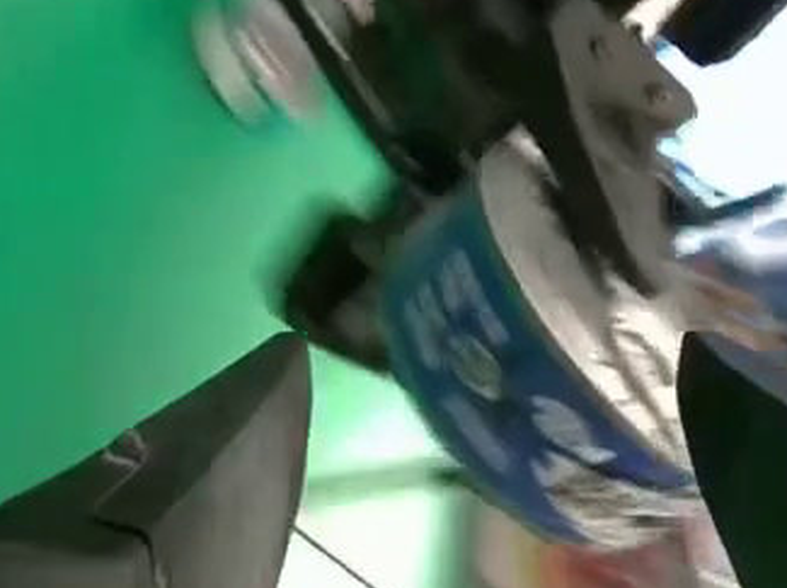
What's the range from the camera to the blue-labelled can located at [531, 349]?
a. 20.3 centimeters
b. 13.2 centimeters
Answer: b
